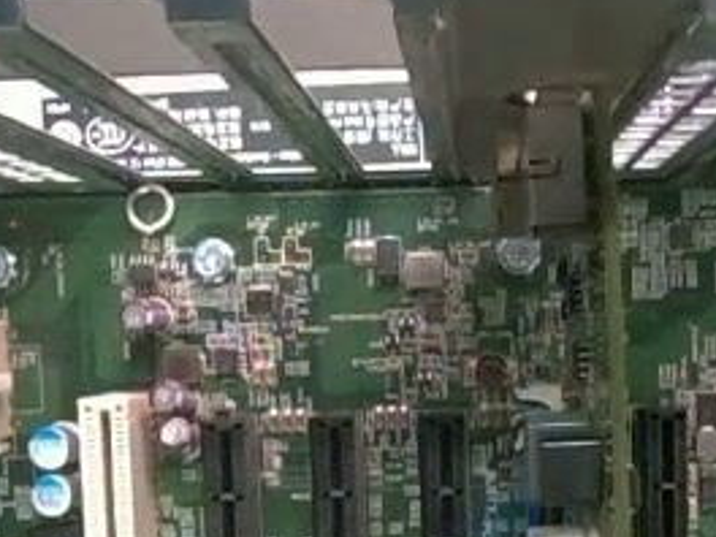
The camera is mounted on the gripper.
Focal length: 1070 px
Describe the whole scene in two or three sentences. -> The photo looks down into what appears to be a computer case, with a green circuit board covered in small electronic parts. Several black slots and one off-white slot line the bottom, and another board stands upright toward the right. Dark bars cross the top, with a black label with white print visible behind them.
Find the distance between the green motherboard at (348,332) and the camera. Round it. Reply in plain English. -> Its depth is about 8 inches.
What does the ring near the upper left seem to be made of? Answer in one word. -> Metal
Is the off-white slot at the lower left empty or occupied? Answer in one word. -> Empty
Estimate the true distance between point (237,261) and the green motherboard at (348,332). Round it. Reply in plain English. -> Around 1 inch.
Does the gap between the lens and point (413,359) exceed 10 inches? True or false? -> False.
